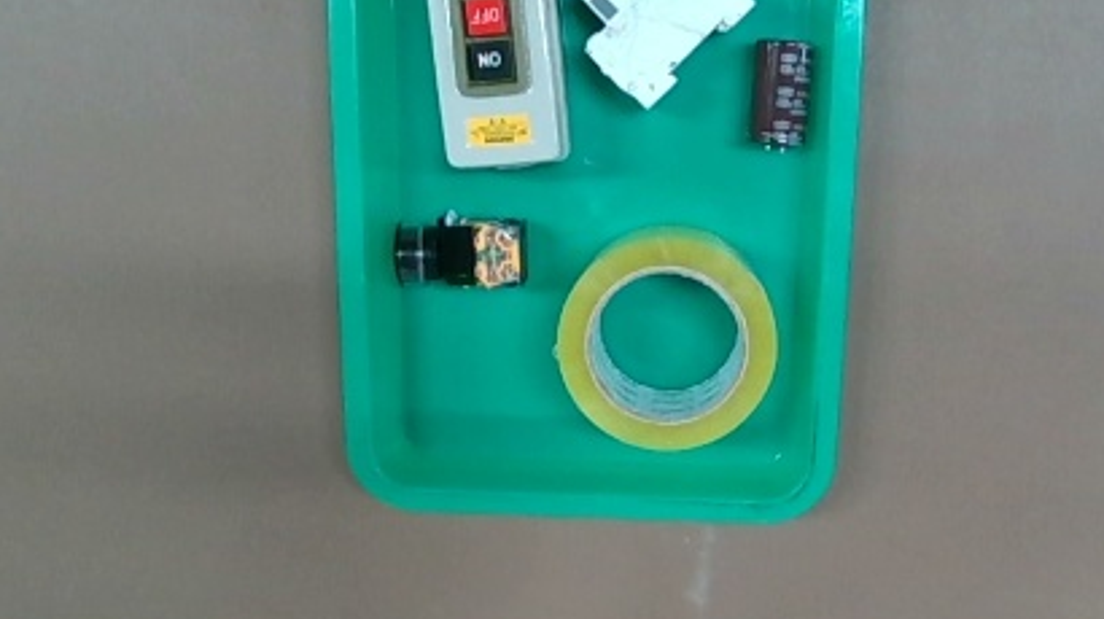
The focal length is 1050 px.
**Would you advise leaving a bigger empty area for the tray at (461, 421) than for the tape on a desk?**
yes

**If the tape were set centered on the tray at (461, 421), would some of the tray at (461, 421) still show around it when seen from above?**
yes

